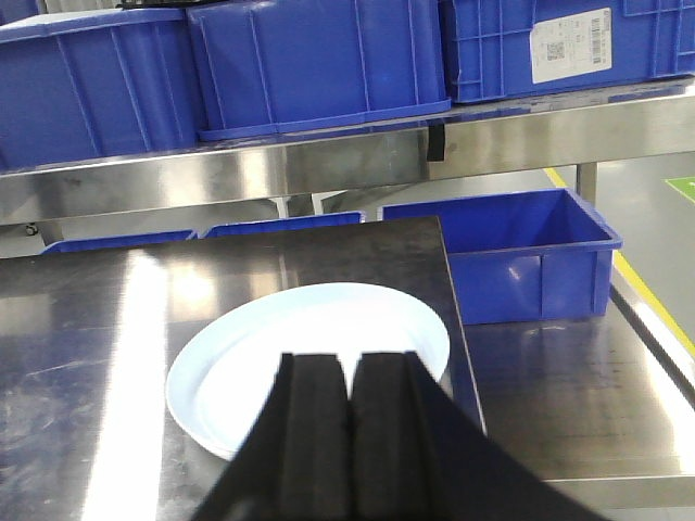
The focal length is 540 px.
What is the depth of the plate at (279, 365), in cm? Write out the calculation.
Physical size ≈ 18.2 cm
Edge pixels: (168, 407), (430, 308)
Apparent size = √((430 − 168)² + (407 − 308)²) = 280 px
Distance from the camera = focal length × physical size ÷ apparent size = 540 × 18.2 ÷ 280 = 35.1 cm
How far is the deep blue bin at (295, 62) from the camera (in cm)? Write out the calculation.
Physical size ≈ 32.7 cm
Edge pixels: (199, 73), (440, 47)
Apparent size = √((440 − 199)² + (73 − 47)²) = 242 px
Distance from the camera = focal length × physical size ÷ apparent size = 540 × 32.7 ÷ 242 = 73.0 cm
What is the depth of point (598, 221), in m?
1.116
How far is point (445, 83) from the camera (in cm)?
73.9
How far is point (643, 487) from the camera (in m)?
0.735
